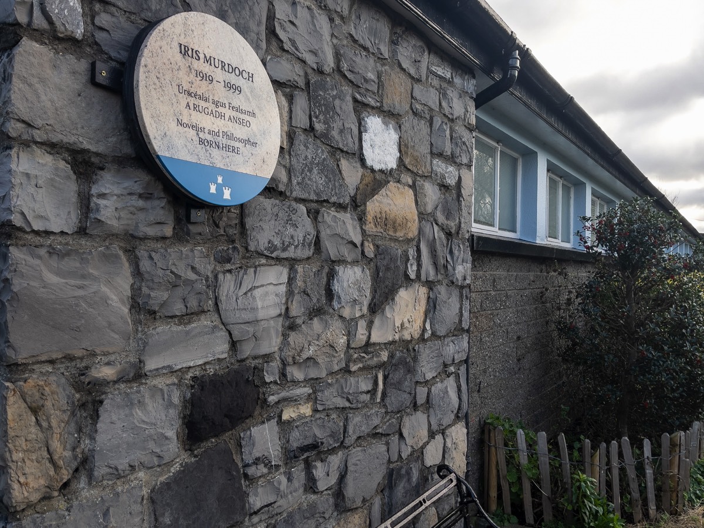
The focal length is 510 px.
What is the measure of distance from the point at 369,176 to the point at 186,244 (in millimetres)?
982

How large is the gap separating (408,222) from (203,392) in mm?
1323

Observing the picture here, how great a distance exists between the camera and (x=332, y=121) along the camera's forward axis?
2086 millimetres

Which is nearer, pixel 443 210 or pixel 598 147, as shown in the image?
pixel 443 210

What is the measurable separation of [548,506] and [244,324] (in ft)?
9.15

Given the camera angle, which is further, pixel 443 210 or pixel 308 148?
pixel 443 210

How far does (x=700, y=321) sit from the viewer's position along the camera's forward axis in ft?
15.5

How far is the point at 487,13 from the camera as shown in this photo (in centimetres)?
291

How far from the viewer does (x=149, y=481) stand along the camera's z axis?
145 cm

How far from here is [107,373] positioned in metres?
1.35

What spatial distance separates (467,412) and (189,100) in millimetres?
2371

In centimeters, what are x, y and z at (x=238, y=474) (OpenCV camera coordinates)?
(-38, 70, 170)

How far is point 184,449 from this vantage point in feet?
5.09

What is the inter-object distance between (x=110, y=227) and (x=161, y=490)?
0.77 metres

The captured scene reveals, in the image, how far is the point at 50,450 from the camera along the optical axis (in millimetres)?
1238

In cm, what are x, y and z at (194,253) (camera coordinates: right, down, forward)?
(-49, -3, 158)

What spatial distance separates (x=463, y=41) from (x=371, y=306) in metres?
1.70

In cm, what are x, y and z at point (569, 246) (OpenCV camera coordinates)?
(270, -22, 633)

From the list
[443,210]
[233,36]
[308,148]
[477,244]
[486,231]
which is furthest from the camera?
[486,231]

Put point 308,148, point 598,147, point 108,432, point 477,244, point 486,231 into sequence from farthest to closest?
1. point 598,147
2. point 486,231
3. point 477,244
4. point 308,148
5. point 108,432

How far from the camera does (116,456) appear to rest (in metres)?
1.37

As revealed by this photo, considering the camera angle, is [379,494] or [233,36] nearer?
[233,36]

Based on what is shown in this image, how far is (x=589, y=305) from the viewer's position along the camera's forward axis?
4.99 meters
